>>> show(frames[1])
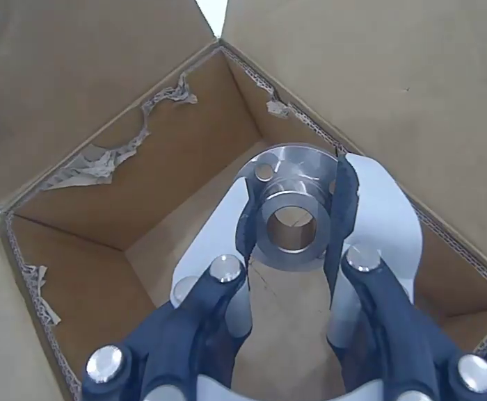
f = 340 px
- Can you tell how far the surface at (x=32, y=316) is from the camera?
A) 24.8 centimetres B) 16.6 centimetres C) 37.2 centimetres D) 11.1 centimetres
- A)
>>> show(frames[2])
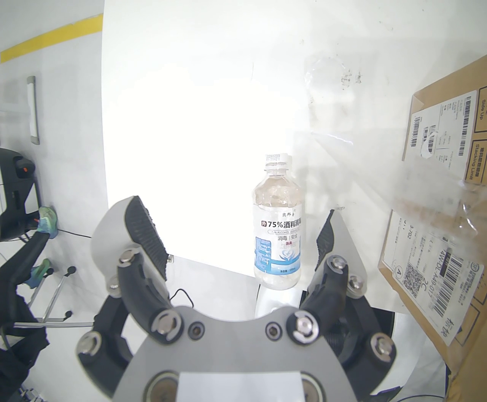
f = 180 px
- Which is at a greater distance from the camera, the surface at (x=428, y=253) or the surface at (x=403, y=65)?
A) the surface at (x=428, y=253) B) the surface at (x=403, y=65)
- B)
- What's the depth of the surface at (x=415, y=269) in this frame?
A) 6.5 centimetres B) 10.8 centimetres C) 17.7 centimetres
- C)
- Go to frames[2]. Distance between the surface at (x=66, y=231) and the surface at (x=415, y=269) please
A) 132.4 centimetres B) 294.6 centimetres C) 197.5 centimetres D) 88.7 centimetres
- C)
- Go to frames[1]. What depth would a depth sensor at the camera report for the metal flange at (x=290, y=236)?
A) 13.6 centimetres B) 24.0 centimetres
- A)
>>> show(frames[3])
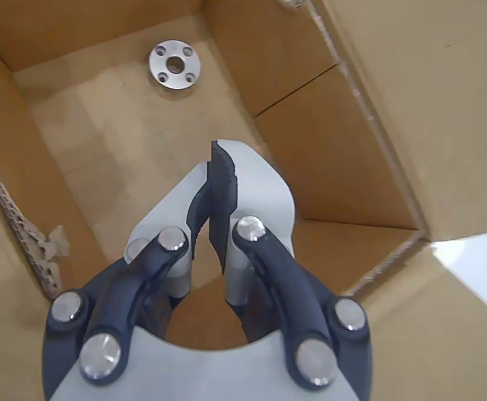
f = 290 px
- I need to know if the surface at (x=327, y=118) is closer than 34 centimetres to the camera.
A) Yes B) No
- A)
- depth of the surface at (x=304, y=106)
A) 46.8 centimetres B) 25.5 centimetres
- B)
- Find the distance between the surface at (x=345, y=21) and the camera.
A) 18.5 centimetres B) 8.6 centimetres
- A)
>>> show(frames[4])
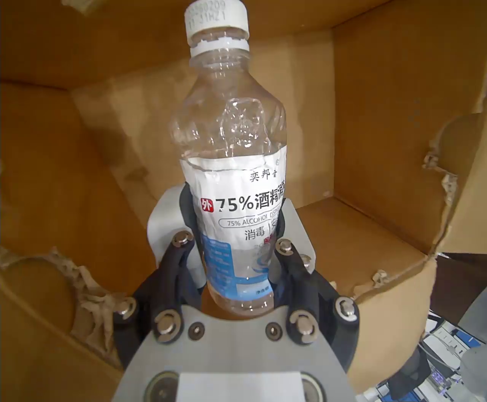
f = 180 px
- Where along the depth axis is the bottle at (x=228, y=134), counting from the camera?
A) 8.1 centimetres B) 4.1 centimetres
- A)
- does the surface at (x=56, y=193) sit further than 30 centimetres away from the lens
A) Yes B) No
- B)
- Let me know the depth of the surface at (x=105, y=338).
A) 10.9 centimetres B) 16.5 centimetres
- A)
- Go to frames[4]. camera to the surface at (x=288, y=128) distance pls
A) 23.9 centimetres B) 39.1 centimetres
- A)
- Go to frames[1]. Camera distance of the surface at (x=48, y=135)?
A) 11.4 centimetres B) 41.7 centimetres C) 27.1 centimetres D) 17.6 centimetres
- C)
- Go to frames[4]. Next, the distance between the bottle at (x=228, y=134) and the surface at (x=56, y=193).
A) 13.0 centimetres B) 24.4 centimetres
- A)
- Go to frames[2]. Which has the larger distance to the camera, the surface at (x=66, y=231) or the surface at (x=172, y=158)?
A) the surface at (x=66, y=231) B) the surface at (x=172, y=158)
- A)
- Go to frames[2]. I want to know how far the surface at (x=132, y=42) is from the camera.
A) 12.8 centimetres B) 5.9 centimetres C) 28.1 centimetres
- C)
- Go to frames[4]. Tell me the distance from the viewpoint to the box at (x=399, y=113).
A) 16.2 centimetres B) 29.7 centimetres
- A)
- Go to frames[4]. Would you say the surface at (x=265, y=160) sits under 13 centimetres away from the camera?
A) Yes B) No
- A)
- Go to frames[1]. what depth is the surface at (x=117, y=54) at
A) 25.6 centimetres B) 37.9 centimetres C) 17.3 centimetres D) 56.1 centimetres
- A)
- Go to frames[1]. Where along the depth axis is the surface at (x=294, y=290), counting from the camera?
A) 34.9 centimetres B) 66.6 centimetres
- A)
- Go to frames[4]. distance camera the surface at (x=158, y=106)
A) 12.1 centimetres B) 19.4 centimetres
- B)
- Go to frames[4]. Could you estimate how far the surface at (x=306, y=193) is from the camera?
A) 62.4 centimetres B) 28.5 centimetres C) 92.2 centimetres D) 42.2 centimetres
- B)
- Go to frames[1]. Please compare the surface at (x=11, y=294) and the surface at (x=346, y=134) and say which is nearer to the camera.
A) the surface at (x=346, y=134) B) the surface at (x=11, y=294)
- A)
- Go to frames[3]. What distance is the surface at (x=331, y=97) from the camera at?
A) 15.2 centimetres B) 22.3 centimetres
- B)
